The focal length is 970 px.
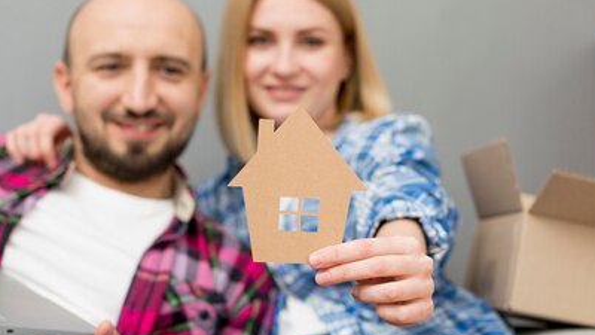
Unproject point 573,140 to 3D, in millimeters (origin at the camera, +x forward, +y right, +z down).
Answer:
(1915, 541, -52)

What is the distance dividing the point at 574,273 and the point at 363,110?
17.9 inches

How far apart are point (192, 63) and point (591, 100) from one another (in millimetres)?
854

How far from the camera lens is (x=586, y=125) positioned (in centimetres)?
192

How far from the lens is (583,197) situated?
1285 millimetres

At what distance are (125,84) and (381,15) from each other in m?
0.67

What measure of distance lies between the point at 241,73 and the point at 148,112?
8.2 inches

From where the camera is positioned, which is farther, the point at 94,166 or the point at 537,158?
the point at 537,158

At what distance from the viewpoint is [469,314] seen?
4.42 ft

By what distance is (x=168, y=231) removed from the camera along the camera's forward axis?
4.69 feet

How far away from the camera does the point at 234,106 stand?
158 centimetres

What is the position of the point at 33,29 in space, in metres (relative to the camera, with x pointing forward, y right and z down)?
(1.86, -0.51, -0.27)

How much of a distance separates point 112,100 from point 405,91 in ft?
2.27

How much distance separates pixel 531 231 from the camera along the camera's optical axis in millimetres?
1351

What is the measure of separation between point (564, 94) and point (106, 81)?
94 cm

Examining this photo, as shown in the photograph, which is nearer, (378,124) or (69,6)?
(378,124)

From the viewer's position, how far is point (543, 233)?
1352mm

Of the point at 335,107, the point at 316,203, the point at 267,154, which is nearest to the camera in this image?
the point at 267,154

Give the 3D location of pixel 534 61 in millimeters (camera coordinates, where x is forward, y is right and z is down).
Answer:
(1924, 467, -208)

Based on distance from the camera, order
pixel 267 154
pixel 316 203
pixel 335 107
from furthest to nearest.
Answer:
pixel 335 107 > pixel 316 203 > pixel 267 154

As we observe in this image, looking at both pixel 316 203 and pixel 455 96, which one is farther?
pixel 455 96

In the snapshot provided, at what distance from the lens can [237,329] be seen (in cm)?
140

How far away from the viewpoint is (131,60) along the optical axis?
1439 millimetres
